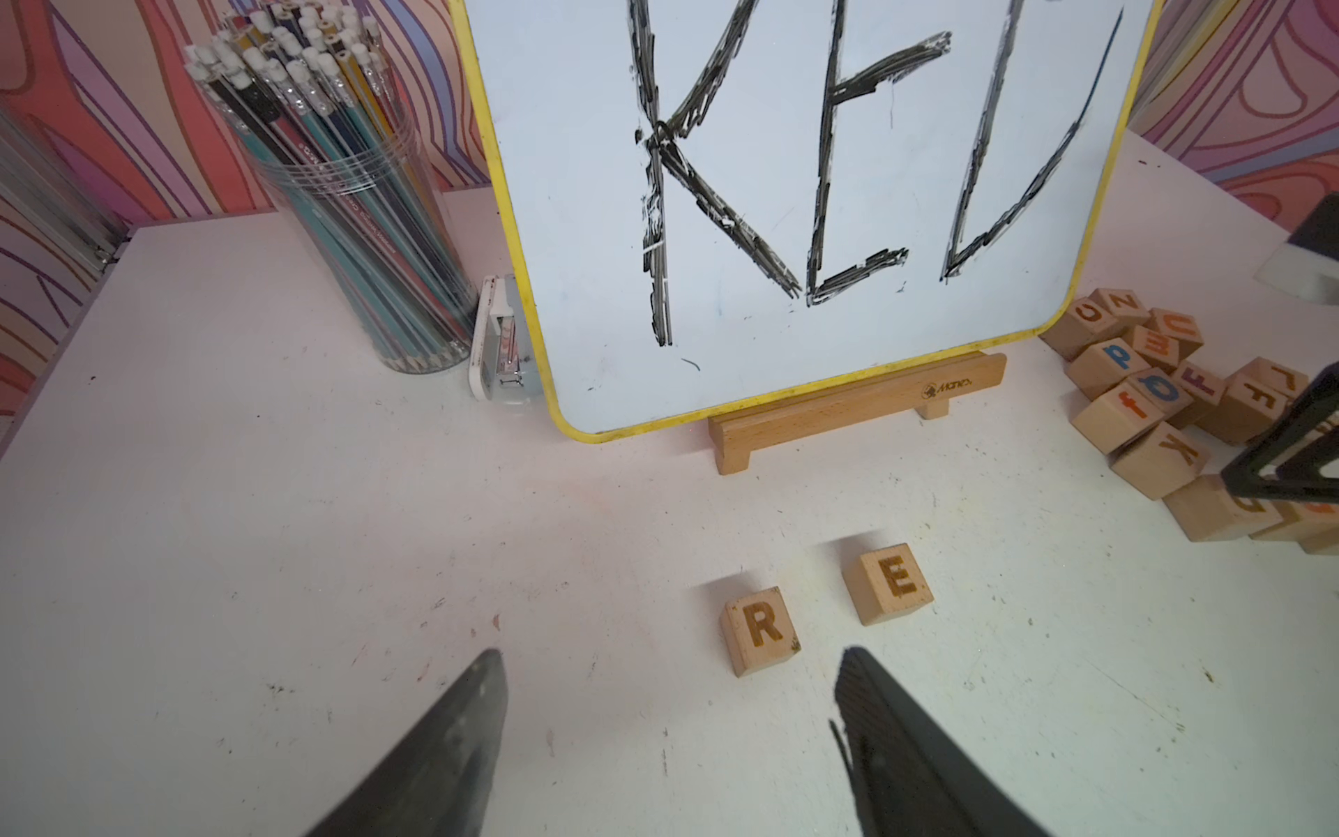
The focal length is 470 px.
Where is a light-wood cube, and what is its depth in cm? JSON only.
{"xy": [755, 620], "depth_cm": 23.0}
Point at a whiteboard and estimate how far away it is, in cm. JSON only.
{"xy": [662, 109], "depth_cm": 19.7}
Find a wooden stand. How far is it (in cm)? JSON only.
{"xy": [923, 388], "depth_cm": 28.3}
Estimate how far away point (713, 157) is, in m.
0.211
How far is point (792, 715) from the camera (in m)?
0.233
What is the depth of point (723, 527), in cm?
28.5
